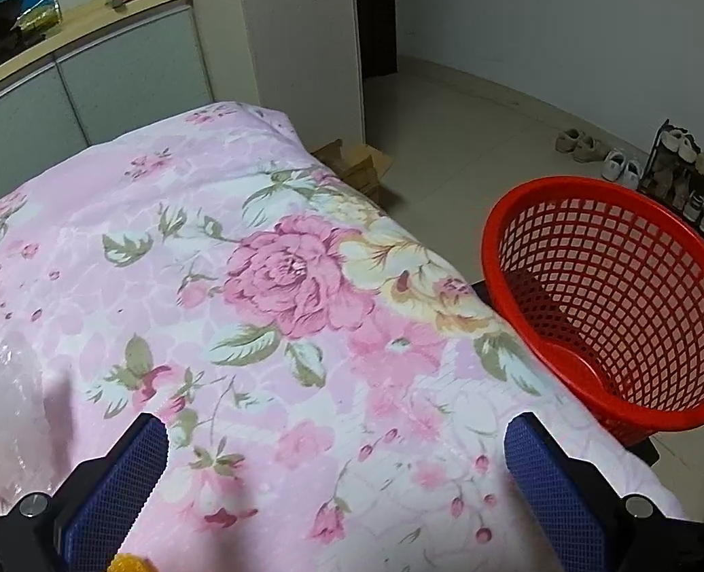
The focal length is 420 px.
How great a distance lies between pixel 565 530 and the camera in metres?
0.072

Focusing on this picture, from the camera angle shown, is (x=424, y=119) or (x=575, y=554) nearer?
(x=575, y=554)

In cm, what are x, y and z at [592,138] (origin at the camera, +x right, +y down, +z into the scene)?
(105.0, -64.9, 152.7)

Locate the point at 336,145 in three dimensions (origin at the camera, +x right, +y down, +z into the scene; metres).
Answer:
(-0.042, -0.395, 1.134)

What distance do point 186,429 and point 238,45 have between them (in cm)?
93.5

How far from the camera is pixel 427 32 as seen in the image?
1977 millimetres

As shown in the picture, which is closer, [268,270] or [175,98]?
[268,270]

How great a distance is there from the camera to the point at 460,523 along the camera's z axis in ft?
0.413

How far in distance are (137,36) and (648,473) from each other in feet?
3.888

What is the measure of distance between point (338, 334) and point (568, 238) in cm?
23.7

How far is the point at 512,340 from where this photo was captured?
0.575 feet

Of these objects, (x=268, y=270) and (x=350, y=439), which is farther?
(x=268, y=270)

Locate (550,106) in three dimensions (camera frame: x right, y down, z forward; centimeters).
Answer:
(95.1, -85.7, 171.0)

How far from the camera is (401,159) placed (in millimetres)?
1532

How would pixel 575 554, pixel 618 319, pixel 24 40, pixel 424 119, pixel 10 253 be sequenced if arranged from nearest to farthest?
pixel 575 554 → pixel 10 253 → pixel 618 319 → pixel 24 40 → pixel 424 119

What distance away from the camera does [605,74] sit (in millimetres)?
1400

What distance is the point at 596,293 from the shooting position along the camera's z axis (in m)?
0.344

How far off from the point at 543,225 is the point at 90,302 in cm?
31.8

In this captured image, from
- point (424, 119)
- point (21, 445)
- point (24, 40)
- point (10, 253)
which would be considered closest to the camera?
point (21, 445)

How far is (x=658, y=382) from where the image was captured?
280 millimetres

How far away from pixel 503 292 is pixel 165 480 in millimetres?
185

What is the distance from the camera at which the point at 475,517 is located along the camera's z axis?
12.7cm

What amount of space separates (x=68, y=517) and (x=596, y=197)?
35.8cm
